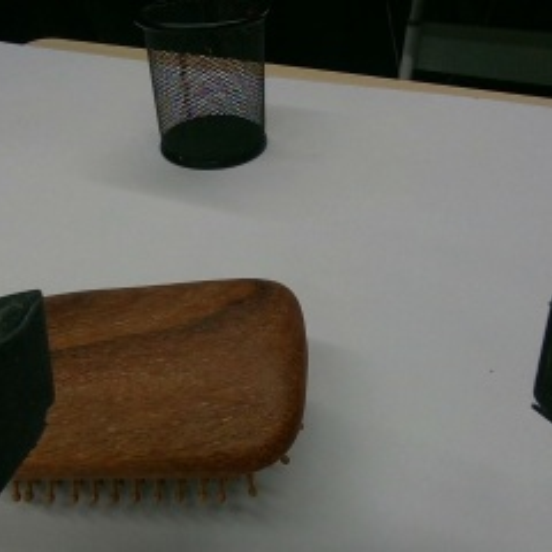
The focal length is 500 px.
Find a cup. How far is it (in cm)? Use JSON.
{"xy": [203, 33], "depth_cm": 30.1}
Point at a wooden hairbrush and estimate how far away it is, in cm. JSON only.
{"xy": [178, 355], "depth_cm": 16.2}
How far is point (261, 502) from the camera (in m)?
0.174
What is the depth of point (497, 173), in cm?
34.5
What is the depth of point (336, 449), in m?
0.189
